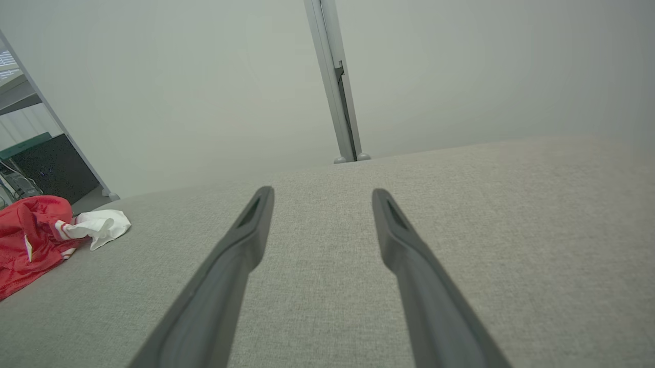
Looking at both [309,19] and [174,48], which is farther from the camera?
[174,48]

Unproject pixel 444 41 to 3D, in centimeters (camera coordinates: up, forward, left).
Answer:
(31.3, 54.6, -26.1)

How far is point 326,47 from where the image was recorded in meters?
0.599

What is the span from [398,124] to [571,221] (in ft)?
1.587

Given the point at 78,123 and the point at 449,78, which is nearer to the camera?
the point at 449,78

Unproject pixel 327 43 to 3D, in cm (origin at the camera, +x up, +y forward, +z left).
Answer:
(33.2, 59.6, -0.3)

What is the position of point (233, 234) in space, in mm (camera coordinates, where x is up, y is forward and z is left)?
(-17, 80, 30)

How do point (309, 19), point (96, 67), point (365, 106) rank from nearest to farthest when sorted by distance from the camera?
1. point (309, 19)
2. point (365, 106)
3. point (96, 67)

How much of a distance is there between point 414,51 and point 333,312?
582mm

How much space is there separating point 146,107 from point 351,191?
30.23 inches

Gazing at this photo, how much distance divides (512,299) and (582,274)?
58 millimetres

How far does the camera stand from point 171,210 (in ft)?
1.393

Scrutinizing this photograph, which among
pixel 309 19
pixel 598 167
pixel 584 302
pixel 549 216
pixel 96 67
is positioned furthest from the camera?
pixel 96 67

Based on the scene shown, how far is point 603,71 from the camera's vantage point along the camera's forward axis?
512 millimetres

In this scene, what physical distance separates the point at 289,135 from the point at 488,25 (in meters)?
0.536

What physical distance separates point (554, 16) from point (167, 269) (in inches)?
32.02

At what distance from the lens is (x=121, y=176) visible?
0.936 meters

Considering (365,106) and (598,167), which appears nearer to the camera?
(598,167)

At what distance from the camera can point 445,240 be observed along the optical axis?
23.1 centimetres

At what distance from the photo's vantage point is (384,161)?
0.410 metres

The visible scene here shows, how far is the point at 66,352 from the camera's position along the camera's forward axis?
221 mm

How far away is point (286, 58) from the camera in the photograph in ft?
2.043

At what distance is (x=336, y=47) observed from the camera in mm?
596
